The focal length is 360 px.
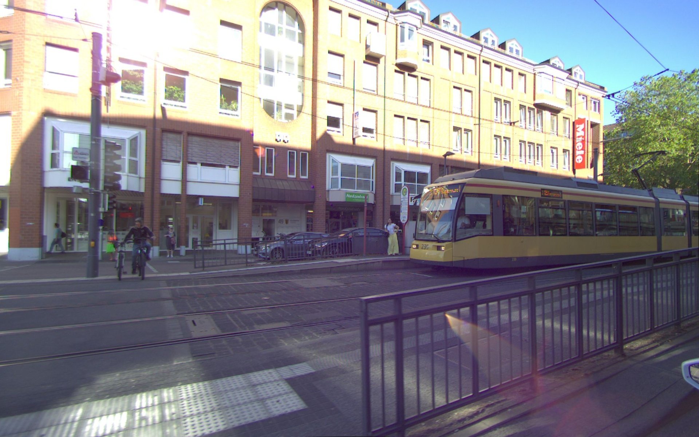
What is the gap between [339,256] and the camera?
46.1 feet

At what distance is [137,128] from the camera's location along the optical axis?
1881 centimetres

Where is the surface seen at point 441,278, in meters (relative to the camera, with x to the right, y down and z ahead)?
(2.71, 1.64, 10.82)

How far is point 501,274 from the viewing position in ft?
38.4

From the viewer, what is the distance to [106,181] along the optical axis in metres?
9.81

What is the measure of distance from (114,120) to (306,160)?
11.0 metres

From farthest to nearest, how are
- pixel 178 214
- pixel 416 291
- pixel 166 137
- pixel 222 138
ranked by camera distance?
pixel 178 214 → pixel 222 138 → pixel 166 137 → pixel 416 291

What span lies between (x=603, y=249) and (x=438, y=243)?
322 inches

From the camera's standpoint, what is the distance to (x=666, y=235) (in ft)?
56.5

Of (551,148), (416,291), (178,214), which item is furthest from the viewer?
(551,148)

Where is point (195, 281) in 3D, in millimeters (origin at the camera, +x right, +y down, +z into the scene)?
(-4067, 1506, 9315)

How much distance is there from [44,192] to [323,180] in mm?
15595

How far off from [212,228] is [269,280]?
52.6 ft

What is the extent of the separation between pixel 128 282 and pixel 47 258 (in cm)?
1152

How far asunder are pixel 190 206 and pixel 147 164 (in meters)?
6.99

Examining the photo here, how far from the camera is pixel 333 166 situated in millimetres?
23926

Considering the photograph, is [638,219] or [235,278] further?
[638,219]

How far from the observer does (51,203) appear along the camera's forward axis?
19873 mm

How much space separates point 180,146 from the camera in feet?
65.0

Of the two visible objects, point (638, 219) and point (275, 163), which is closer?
point (638, 219)

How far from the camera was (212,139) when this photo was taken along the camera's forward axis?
2064 cm

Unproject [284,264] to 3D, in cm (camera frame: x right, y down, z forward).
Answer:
(-230, 141, 1222)

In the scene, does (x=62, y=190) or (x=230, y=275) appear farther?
(x=62, y=190)
